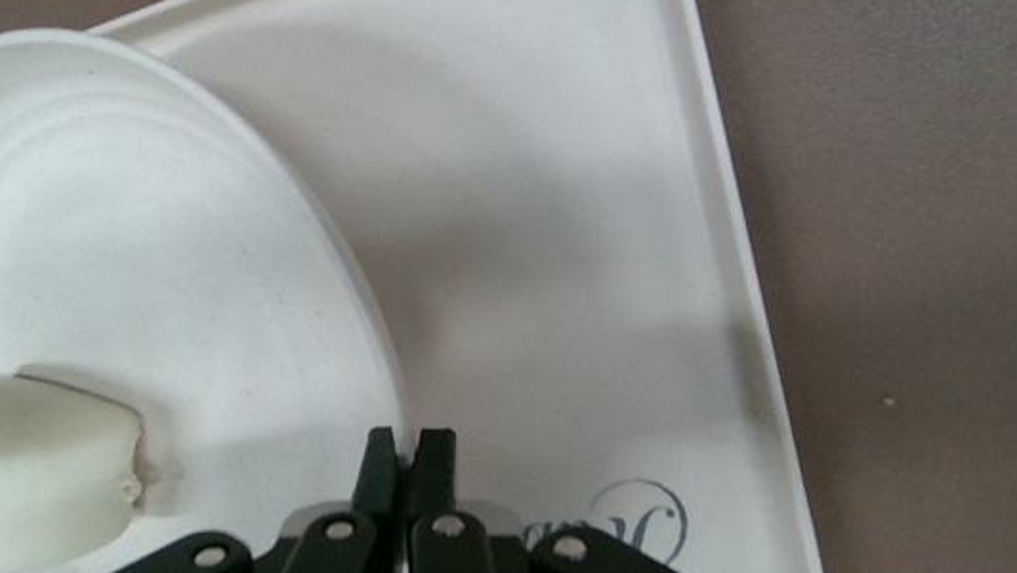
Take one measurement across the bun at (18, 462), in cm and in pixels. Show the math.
True size ≈ 5.1 cm
Edges: (18, 375), (18, 572)
Apparent size = 572 - 375 = 197 px
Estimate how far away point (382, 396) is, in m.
0.174
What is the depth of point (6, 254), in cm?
20.3
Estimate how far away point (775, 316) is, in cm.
18.2
